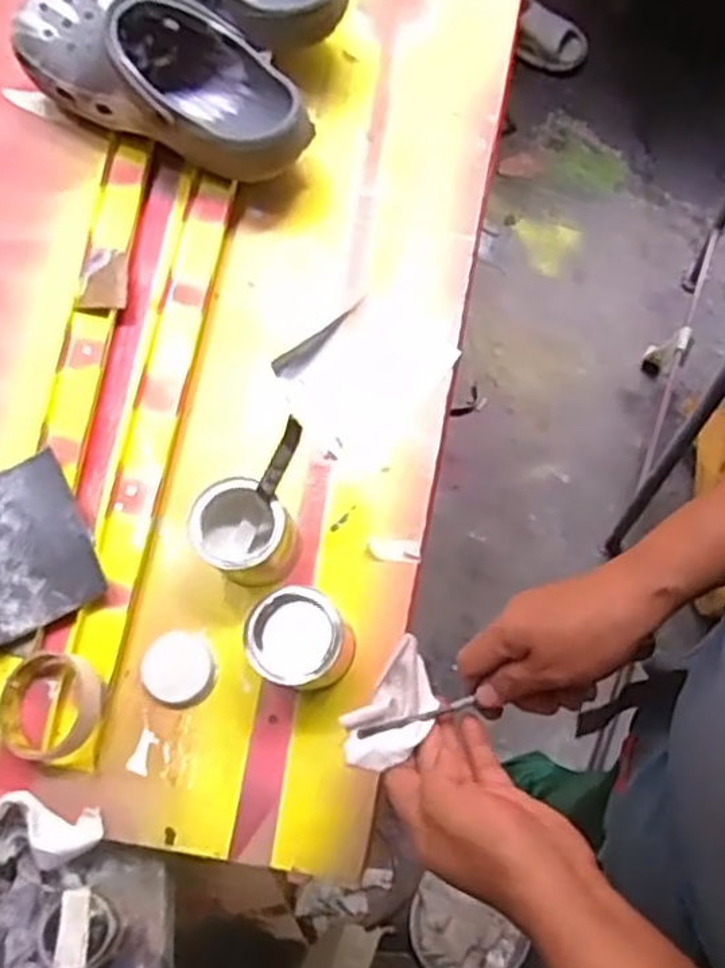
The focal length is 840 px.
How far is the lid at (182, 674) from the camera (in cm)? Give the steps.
Edges: (177, 630), (177, 709)
Physical size ≈ 6.4 cm
Size in the image = 709 - 630 = 79 px
Distance = focal length · physical size / size in the image = 840 · 6.4 / 79 = 68.1 cm
